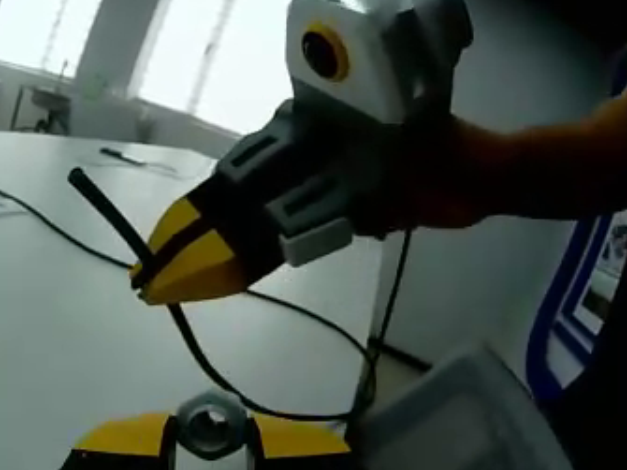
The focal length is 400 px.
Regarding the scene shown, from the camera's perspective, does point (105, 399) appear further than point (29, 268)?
No

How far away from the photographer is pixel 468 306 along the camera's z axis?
2.319m

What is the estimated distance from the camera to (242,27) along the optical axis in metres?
2.567

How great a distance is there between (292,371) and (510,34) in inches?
101.45

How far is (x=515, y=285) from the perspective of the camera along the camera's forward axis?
2.222m

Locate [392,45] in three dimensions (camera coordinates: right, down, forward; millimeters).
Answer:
(35, -75, 146)

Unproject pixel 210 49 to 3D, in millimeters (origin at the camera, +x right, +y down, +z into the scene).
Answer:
(-697, -1381, 2639)

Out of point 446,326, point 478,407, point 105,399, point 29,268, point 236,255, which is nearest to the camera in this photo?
point 236,255

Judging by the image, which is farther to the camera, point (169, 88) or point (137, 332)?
point (169, 88)

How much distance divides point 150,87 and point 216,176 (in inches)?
121.33

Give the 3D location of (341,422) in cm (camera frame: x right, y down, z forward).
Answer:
(4.1, 20.6, 40.9)

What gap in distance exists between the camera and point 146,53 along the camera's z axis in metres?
2.734

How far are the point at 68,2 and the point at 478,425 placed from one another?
14.151ft

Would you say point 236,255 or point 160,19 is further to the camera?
point 160,19

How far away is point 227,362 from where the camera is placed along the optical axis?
42.8cm

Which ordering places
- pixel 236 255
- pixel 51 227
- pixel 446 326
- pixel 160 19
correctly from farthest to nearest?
1. pixel 160 19
2. pixel 446 326
3. pixel 51 227
4. pixel 236 255

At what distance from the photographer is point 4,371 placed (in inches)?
9.37

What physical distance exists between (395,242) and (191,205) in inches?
90.26

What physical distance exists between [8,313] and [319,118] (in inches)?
13.75

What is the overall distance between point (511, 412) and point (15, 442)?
37.6 cm

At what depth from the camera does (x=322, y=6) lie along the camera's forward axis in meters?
0.151

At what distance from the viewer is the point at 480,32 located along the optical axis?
85.52 inches

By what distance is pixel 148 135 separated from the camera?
282.3 cm
